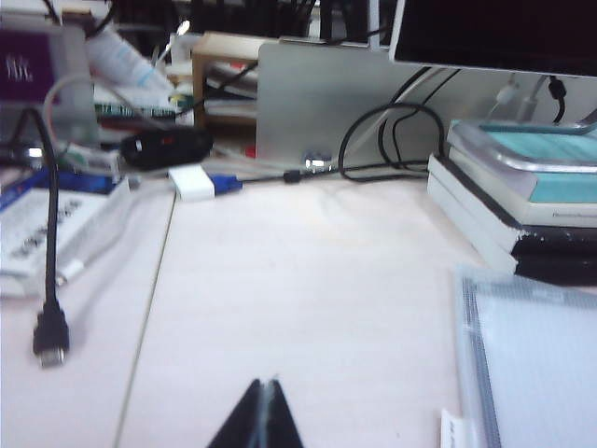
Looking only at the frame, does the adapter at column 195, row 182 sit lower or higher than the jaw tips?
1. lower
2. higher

2

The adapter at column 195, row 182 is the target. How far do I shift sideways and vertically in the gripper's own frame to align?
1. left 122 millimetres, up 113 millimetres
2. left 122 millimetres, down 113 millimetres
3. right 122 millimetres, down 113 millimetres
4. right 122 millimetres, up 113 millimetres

2

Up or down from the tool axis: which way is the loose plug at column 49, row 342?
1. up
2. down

2

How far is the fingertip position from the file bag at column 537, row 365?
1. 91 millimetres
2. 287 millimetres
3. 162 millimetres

2

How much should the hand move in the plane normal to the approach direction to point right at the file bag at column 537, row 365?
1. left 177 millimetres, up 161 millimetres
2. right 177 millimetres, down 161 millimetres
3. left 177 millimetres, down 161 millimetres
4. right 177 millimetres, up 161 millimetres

2

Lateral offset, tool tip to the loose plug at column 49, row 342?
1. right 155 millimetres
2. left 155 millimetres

2

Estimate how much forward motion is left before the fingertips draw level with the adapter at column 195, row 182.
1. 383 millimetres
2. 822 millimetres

1

